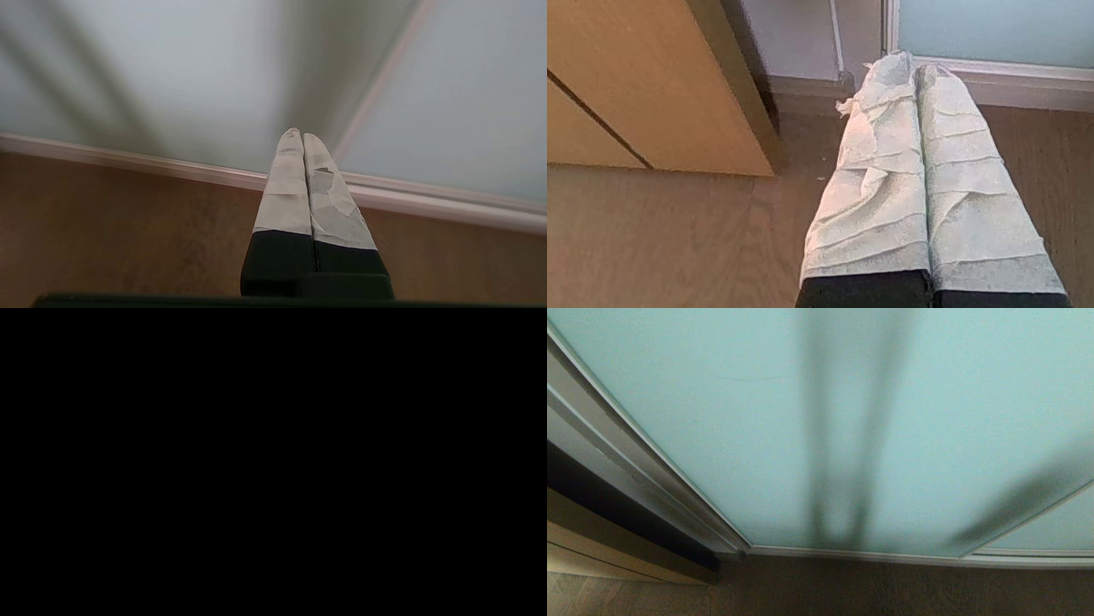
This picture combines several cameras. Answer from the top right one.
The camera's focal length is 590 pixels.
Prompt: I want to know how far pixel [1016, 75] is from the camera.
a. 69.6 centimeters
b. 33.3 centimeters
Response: a. 69.6 centimeters

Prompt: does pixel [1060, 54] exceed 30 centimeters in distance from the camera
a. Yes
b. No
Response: a. Yes

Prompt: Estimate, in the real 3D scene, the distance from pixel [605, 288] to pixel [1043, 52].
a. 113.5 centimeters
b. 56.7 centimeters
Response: b. 56.7 centimeters

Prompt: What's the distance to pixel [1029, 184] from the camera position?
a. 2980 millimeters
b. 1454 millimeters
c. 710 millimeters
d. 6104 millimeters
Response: c. 710 millimeters

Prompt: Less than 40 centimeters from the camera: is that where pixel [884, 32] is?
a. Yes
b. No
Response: b. No

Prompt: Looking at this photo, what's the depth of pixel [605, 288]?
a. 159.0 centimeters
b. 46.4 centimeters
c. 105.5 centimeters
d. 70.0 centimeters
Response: d. 70.0 centimeters

